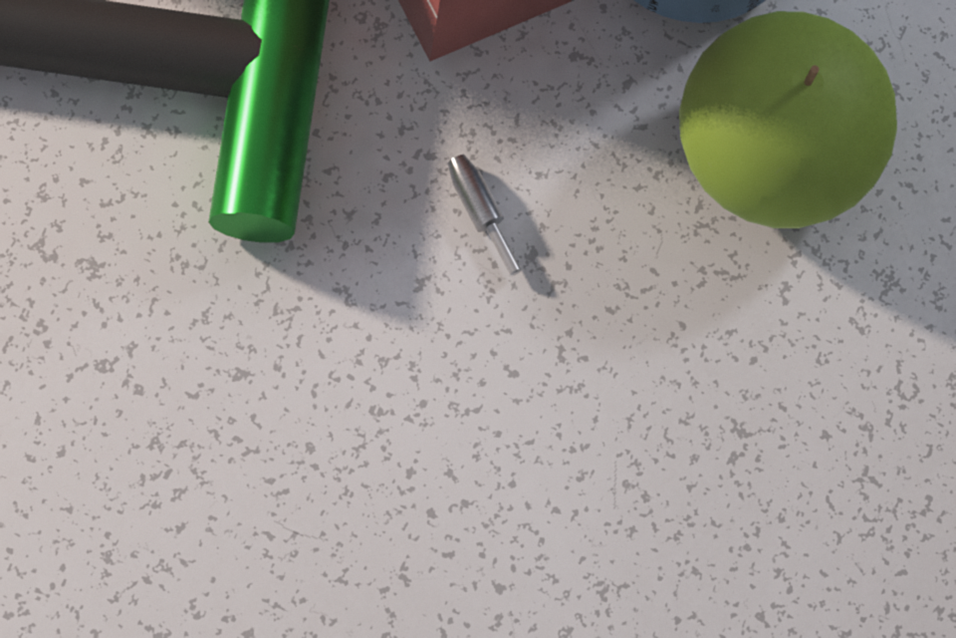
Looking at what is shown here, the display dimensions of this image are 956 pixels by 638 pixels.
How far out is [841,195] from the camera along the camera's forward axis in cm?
78.2

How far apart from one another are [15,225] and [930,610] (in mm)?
308

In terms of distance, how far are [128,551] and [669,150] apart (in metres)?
0.215

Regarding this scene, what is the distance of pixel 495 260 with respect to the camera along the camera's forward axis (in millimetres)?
812

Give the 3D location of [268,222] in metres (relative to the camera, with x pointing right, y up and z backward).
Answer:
(-0.064, 0.030, -0.788)

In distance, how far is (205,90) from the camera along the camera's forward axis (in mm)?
805

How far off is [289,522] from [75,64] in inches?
6.22

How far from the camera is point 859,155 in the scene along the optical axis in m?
0.776

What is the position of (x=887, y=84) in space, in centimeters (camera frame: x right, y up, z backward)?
(12.6, 7.2, -78.6)

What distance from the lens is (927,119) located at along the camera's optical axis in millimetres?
838

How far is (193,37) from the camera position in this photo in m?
0.798

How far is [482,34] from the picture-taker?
0.828m

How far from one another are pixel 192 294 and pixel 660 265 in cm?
14.8

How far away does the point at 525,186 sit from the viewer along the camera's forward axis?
2.689 ft

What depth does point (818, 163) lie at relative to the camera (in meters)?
0.771

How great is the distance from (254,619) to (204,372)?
79 mm

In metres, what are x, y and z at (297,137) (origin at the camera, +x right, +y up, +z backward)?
(-0.056, 0.056, -0.795)

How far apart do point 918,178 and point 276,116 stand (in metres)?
0.210
